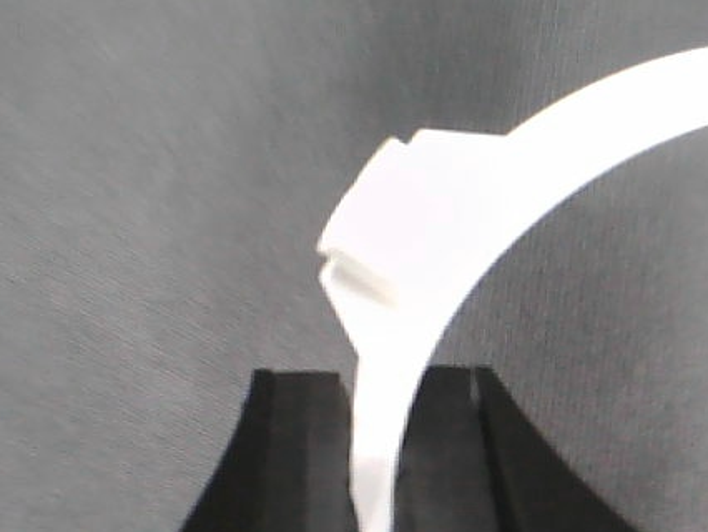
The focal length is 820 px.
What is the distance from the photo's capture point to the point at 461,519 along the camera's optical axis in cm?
8.9

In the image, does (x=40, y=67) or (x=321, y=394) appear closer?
(x=321, y=394)

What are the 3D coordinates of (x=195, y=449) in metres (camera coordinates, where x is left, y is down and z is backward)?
(0.055, 0.063, -0.290)

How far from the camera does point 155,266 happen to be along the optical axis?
0.293m

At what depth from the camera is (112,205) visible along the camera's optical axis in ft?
0.970

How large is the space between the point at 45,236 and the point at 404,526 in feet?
0.796

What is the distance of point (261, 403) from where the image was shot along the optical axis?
10.7 cm

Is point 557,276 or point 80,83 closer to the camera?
point 557,276

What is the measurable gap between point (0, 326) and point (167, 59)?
0.372ft

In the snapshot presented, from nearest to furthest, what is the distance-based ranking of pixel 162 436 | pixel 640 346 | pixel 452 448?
pixel 452 448 → pixel 640 346 → pixel 162 436

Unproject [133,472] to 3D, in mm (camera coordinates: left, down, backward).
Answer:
(76, 71, -292)

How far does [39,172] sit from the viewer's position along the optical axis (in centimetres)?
29.9

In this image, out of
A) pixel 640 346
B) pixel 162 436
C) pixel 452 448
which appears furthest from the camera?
pixel 162 436

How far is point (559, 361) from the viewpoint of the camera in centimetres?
27.3

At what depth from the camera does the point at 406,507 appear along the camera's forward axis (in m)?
0.091

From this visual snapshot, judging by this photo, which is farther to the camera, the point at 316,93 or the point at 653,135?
the point at 316,93

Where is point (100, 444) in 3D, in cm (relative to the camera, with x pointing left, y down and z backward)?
(8.8, 6.2, -29.4)

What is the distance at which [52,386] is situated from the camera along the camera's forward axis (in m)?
0.296

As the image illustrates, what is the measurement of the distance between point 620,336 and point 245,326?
127 millimetres

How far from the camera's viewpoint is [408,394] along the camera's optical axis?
3.95 inches

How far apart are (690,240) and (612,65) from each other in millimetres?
64

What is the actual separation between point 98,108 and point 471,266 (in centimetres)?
23.1

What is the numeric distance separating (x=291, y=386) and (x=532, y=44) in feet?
0.671
